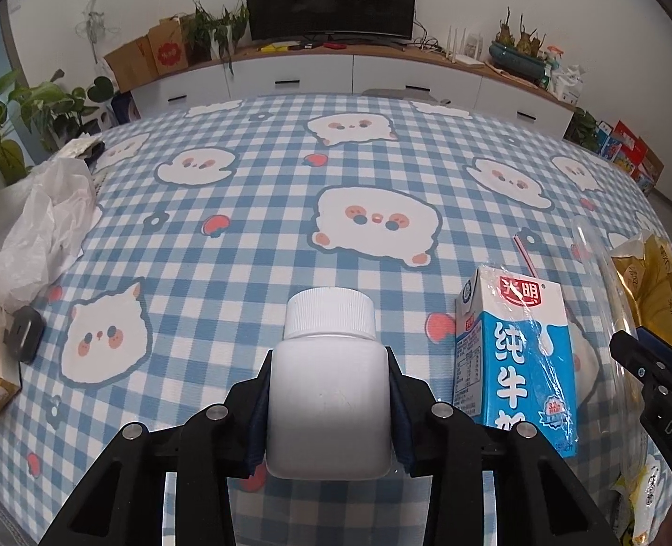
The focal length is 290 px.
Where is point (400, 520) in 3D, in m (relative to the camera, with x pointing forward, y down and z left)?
(0.110, 0.131, -0.036)

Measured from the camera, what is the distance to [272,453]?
0.074 meters

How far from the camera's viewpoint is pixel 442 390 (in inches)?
5.99

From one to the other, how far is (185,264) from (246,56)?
4.070 ft

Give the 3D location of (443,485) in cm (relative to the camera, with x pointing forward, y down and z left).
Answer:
(4.7, 4.5, -2.4)

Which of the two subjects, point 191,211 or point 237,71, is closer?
point 191,211

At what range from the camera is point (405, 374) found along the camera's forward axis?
159 millimetres

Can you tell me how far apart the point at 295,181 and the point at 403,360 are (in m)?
0.178

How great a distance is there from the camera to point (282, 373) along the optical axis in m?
0.087

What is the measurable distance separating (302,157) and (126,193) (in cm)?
20.6

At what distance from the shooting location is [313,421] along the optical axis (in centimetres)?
7.6

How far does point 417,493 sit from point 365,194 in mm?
223

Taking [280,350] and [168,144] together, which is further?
[168,144]

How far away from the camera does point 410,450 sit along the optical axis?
64mm

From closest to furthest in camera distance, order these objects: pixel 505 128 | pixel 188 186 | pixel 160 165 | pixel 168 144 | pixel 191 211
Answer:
pixel 191 211, pixel 188 186, pixel 160 165, pixel 168 144, pixel 505 128

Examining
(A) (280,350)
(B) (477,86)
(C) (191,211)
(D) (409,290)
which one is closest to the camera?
(A) (280,350)

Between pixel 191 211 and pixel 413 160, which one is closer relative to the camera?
pixel 191 211

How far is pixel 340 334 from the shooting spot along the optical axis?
0.096 meters

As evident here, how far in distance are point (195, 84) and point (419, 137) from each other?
4.236ft

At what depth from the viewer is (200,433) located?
61 mm

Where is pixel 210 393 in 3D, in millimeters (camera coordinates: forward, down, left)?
(150, 71, 74)

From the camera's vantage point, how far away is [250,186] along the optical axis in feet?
0.818

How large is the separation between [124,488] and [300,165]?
0.274 metres
